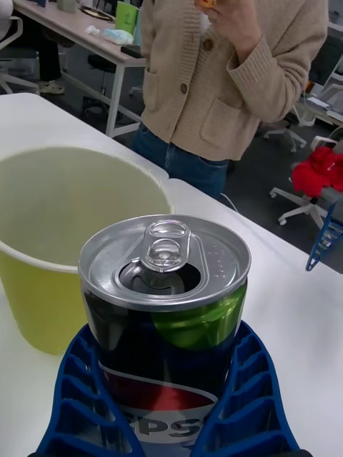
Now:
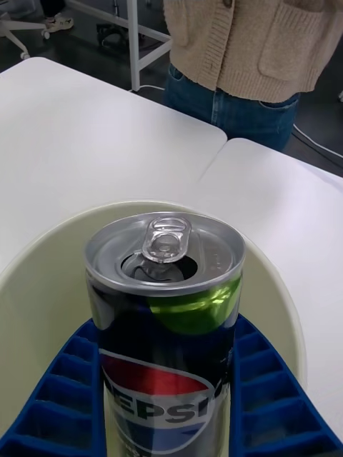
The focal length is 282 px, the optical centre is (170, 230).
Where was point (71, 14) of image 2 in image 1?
[63, 84]
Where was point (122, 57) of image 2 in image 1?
[100, 125]
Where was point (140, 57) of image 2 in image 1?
[115, 127]
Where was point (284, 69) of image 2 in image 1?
[216, 138]
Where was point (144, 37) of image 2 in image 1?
[122, 115]
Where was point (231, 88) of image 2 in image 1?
[181, 144]
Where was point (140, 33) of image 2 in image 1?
[119, 111]
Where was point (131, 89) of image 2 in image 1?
hidden
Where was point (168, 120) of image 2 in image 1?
[131, 158]
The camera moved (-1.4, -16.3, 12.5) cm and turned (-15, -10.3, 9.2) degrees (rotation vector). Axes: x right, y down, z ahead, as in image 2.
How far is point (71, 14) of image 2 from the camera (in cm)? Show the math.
In image 1: (63, 84)
Lens distortion: small
With the camera's turn undone = (63, 84) rotated by (15, 10.3, -9.2) degrees = (74, 6)
Parallax in y = 6 - 14 = -8 px, too small to triangulate
Estimated depth ≈ 282.3 cm
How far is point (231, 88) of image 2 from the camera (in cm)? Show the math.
In image 1: (181, 144)
Lens distortion: small
With the camera's turn undone = (181, 144) rotated by (15, 10.3, -9.2) degrees = (215, 46)
Parallax in y = 46 - 88 = -42 px
Pixels from centre = 46 - 230 = -184 px
Depth = (focal length × move down - pixels from centre × move ahead) / parallax = (282 × (-16.3) - (-184) × 12.5) / (-42) = (-4596.6 - (-2300)) / (-42) = -2296.6 / (-42) = 54.7 cm
